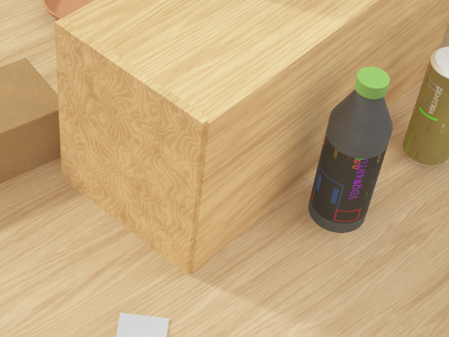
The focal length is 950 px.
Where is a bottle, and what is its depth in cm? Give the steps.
Pixel: (352, 154)
Opposite edges: (324, 140), (383, 158)
Apparent size = sqrt((383 - 324)^2 + (158 - 140)^2) = 62 px
Physical size: about 5.9 cm
Depth = focal length * physical size / apparent size = 950 * 5.9 / 62 = 90.4 cm
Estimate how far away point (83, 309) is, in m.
0.884
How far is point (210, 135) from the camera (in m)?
0.788
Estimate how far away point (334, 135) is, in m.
0.893
